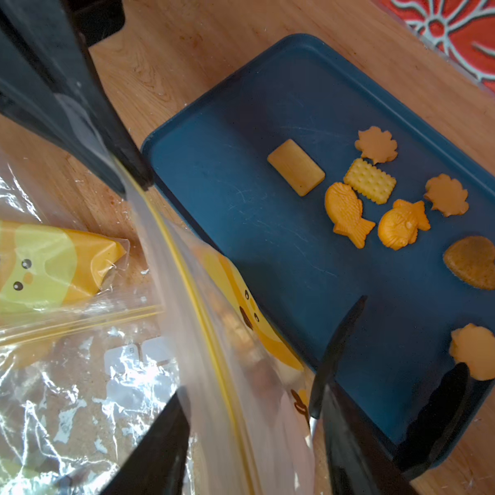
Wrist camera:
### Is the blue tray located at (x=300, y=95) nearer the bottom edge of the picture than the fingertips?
nope

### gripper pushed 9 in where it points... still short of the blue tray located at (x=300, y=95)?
yep

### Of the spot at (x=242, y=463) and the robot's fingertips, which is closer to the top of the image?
the robot's fingertips

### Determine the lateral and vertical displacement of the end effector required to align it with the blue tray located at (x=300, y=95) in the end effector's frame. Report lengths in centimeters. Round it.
right: 5 cm and up: 9 cm

